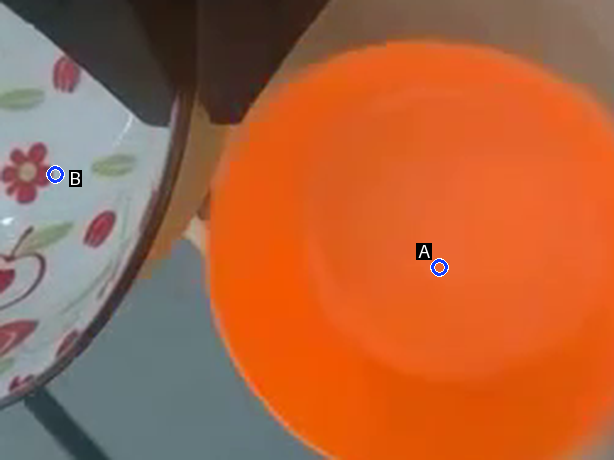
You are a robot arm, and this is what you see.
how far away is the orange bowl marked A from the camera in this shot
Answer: Approx. 246 millimeters.
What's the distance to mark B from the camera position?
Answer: Approx. 136 millimeters.
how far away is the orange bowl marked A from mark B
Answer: Approx. 140 millimeters.
